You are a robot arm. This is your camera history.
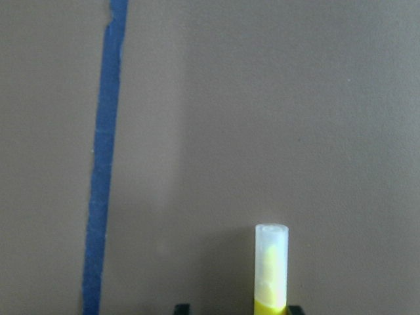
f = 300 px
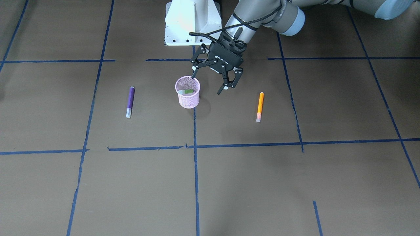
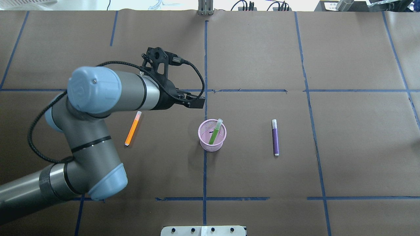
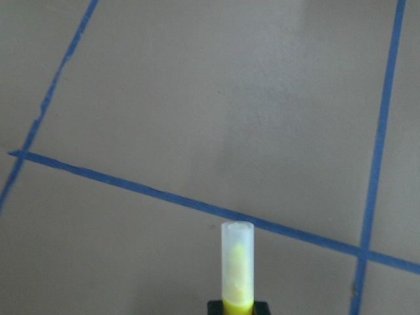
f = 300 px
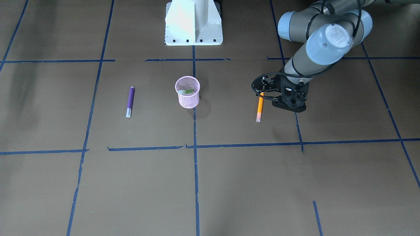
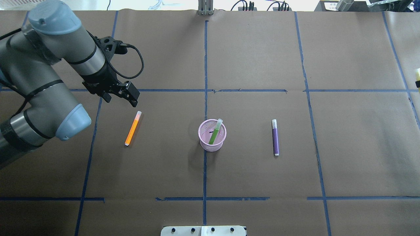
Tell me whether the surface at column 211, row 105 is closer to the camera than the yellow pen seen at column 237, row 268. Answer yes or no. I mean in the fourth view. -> No
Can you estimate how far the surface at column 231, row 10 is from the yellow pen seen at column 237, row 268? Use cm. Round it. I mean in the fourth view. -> Roughly 36 centimeters
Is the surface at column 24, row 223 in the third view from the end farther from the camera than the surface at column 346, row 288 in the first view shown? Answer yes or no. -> Yes
